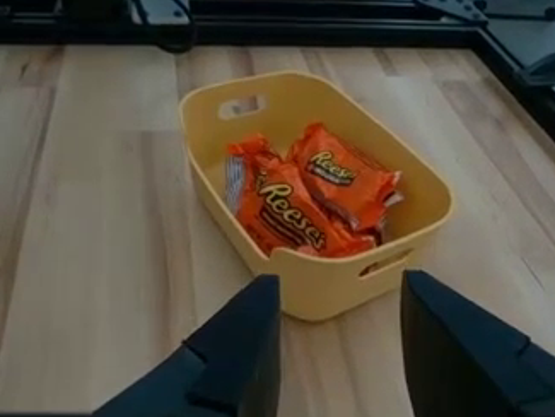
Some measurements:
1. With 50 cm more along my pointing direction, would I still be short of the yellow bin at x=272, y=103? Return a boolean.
False
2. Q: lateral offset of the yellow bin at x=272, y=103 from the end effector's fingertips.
Approximately 1.3 cm left.
